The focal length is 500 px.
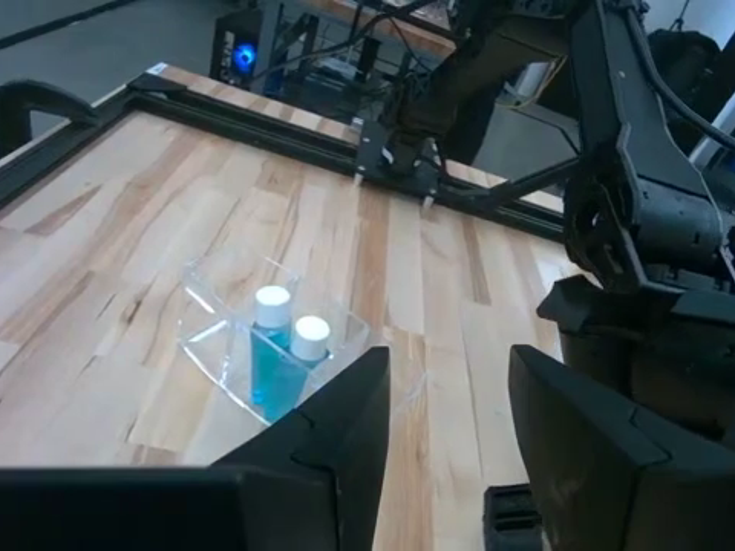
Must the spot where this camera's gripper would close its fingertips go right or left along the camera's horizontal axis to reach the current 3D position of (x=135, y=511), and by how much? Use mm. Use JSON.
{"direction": "left", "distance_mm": 36}

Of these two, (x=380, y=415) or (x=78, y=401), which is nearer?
(x=380, y=415)

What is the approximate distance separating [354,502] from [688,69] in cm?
343.0

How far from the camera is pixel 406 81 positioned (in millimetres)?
657

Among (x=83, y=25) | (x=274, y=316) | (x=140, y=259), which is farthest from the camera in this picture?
(x=83, y=25)

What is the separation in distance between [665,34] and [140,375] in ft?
10.94

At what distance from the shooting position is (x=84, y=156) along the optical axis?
1.866 ft

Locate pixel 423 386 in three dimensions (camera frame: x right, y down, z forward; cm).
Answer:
(5.2, 10.1, 44.8)

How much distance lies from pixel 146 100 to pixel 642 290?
67.5 centimetres

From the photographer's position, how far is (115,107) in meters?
0.65

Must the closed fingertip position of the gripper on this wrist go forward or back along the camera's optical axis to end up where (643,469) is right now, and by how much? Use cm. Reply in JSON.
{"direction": "back", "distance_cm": 5.3}

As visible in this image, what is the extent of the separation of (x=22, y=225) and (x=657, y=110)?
512mm

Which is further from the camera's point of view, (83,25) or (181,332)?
(83,25)

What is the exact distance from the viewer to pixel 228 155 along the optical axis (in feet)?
2.19

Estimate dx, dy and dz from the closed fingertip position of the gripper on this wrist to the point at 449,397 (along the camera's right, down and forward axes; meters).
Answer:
(0.056, 0.091, 0.338)

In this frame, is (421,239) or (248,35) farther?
(248,35)

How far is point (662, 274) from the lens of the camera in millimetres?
236

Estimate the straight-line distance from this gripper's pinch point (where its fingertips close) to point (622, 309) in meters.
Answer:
0.17

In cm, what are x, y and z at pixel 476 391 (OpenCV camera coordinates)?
(10.4, 10.9, 46.2)

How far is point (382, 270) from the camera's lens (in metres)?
0.57

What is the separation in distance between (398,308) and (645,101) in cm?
30.8

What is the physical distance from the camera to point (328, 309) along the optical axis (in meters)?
0.49

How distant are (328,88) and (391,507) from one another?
107.76 inches

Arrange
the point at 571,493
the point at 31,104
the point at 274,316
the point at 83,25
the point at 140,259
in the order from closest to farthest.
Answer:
the point at 571,493 < the point at 274,316 < the point at 140,259 < the point at 31,104 < the point at 83,25

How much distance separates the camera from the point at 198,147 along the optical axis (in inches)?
25.96

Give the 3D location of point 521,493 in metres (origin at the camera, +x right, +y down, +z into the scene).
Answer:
(0.096, 0.136, 0.299)

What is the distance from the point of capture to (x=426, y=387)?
447mm
